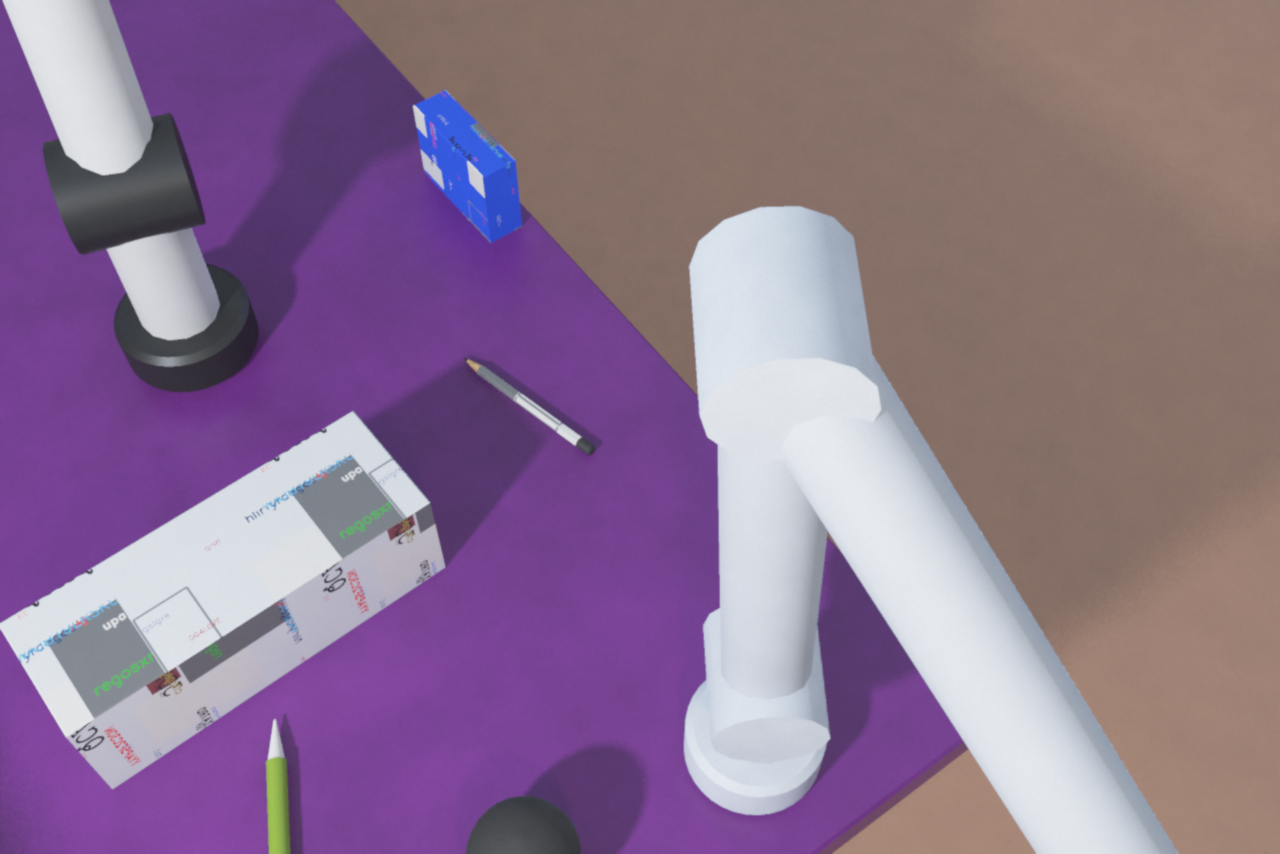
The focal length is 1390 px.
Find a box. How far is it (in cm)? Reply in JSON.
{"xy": [468, 166], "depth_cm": 90.6}
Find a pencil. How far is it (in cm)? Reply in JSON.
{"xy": [533, 408], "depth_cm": 86.3}
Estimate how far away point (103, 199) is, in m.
0.75
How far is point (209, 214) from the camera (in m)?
0.96
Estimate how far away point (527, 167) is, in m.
2.17
